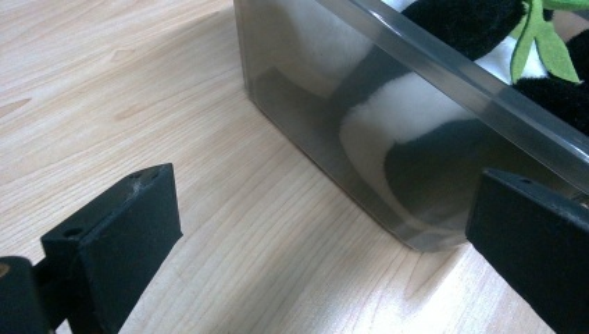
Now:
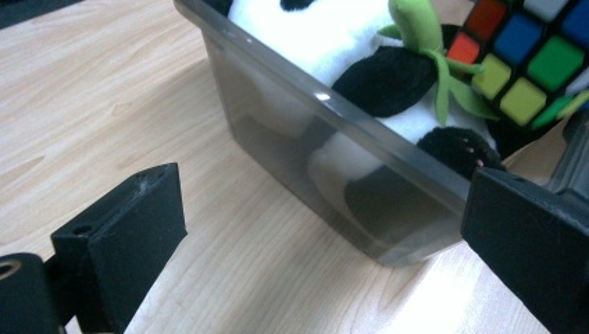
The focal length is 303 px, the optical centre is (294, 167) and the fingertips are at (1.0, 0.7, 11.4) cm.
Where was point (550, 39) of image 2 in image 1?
out of view
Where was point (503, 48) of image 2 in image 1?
out of view
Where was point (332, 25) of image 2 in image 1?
out of view
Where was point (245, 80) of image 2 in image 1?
[277, 16]
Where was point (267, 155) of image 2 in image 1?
[287, 117]
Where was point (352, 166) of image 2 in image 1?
[405, 122]
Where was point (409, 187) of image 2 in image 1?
[495, 144]
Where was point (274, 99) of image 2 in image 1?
[312, 39]
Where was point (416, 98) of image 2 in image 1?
[491, 45]
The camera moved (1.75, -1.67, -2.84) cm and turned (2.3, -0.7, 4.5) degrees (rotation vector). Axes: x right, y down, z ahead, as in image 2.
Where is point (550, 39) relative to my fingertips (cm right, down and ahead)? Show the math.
Match in image 1: out of view, so can't triangulate
Depth by eye ≈ 12.7 cm
Right of the camera = (x - centre x) · depth / focal length = (550 - 294) · 12.7 / 303 = 10.7 cm
Down from the camera = (y - centre y) · depth / focal length = (39 - 167) · 12.7 / 303 = -5.4 cm
Offset = (right, down, depth) - fingertips = (10.7, -5.4, 12.7) - (1.0, 0.7, 11.4) = (9.7, -6.1, 1.3) cm
Would the fingertips close on that exact spot? no
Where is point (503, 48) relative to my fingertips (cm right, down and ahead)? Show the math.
Match in image 1: out of view, so can't triangulate
Depth by eye ≈ 14.0 cm
Right of the camera ≈ 9.8 cm
Down from the camera ≈ -5.6 cm
Offset = (right, down, depth) - fingertips = (9.8, -5.6, 14.0) - (1.0, 0.7, 11.4) = (8.8, -6.3, 2.6) cm
Would the fingertips close on that exact spot? no
